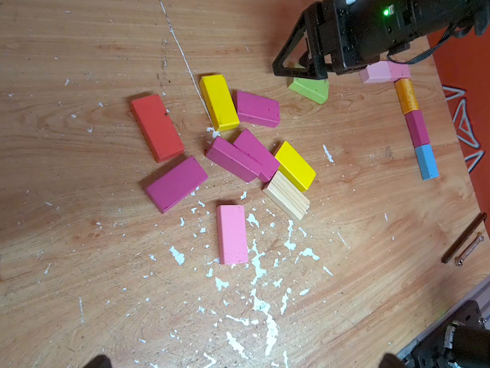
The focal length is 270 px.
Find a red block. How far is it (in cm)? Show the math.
Position in the image: (157, 127)
Edges: (143, 133), (171, 120)
Span in the image = √((171 − 143)² + (133 − 120)²) = 31 px
Real span ≈ 3.1 cm
Depth = focal length × real span / span in the image = 270 × 3.1 / 31 = 27.0 cm
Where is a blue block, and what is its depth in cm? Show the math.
Position in the image: (428, 168)
Edges: (422, 145), (431, 178)
Span in the image = √((431 − 422)² + (178 − 145)²) = 34 px
Real span ≈ 5.7 cm
Depth = focal length × real span / span in the image = 270 × 5.7 / 34 = 45.3 cm
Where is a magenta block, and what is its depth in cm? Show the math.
Position in the image: (178, 183)
Edges: (153, 201), (201, 166)
Span in the image = √((201 − 153)² + (201 − 166)²) = 59 px
Real span ≈ 6.0 cm
Depth = focal length × real span / span in the image = 270 × 6.0 / 59 = 27.5 cm
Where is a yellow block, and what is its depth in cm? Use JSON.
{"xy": [215, 91], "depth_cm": 30.3}
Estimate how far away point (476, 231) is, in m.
0.53
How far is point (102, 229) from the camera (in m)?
0.25
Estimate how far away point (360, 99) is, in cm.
43.3
